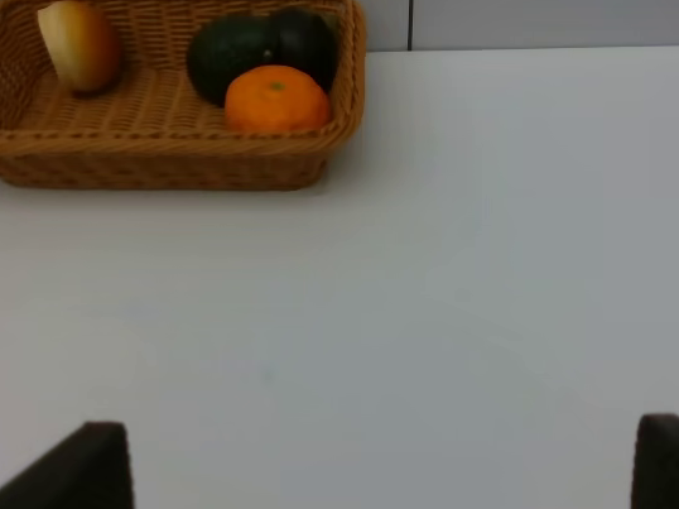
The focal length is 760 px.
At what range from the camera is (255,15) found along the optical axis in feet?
2.047

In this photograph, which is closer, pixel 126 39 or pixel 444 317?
pixel 444 317

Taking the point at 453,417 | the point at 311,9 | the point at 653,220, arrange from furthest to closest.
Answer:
the point at 311,9 → the point at 653,220 → the point at 453,417

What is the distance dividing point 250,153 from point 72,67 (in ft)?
0.687

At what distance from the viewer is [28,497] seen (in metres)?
0.094

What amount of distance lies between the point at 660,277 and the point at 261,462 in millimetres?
274

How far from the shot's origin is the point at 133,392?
0.445 m

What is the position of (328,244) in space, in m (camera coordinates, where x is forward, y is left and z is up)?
(0.519, 0.007, 0.007)

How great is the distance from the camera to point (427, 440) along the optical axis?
1.352ft

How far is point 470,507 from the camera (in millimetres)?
385

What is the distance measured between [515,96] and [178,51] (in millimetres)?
287

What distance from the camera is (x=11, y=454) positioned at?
0.422m

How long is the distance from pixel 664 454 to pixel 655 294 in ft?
1.304

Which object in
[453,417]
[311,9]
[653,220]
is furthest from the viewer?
[311,9]

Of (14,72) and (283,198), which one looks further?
(14,72)

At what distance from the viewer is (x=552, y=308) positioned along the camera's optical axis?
0.469 metres

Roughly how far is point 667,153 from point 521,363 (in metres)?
0.230

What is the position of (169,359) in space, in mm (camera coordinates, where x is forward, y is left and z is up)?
(460, 102, -63)

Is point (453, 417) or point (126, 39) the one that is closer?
point (453, 417)

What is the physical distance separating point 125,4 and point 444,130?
279mm

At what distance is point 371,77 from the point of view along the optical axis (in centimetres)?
65.5

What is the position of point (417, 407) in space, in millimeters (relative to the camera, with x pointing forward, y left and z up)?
(427, -44, -86)

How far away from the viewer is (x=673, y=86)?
24.51 inches
